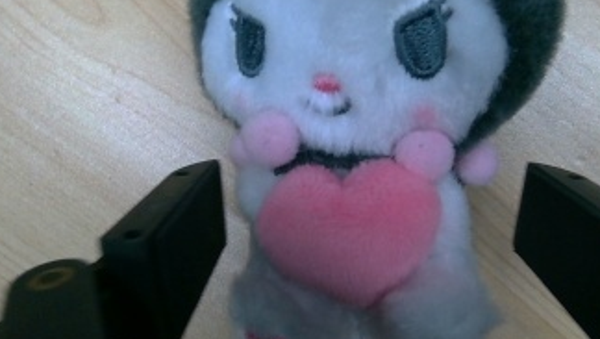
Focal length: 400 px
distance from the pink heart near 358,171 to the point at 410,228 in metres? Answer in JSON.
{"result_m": 0.013}
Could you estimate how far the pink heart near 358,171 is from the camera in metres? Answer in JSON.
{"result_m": 0.065}
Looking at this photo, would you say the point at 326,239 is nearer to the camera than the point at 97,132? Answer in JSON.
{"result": true}
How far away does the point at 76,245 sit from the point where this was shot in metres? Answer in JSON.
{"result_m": 0.126}
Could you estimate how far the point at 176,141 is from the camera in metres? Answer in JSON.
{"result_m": 0.119}
